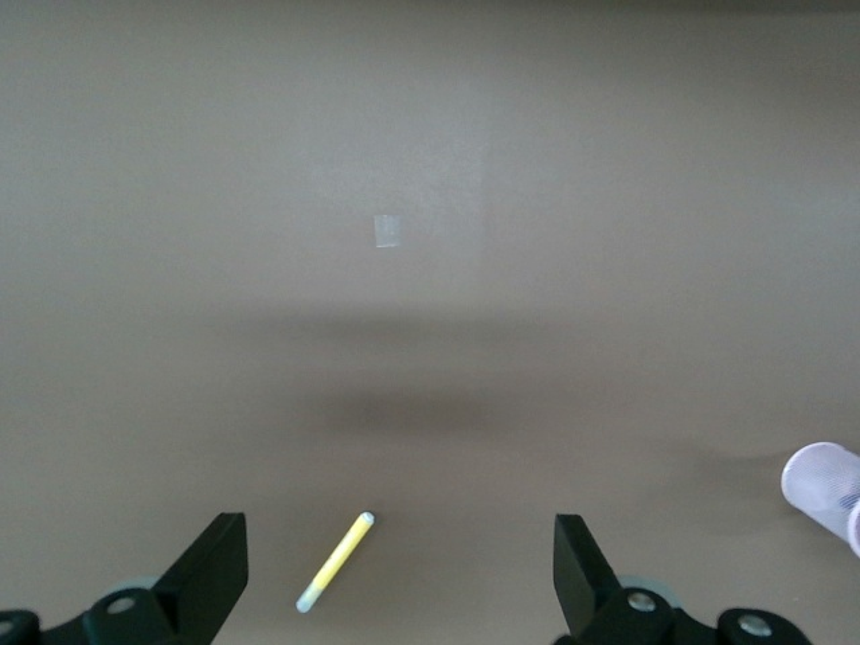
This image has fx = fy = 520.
Prompt: Left or right: where is the yellow pen relative to the jaws? Reply in plain English.
Response: Hmm, left.

Prompt: Robot, how far forward along the gripper's pointing direction is the yellow pen from your fingertips, in inches? No need to be exact. Reply in plain English.
Response: Around 15 in forward.

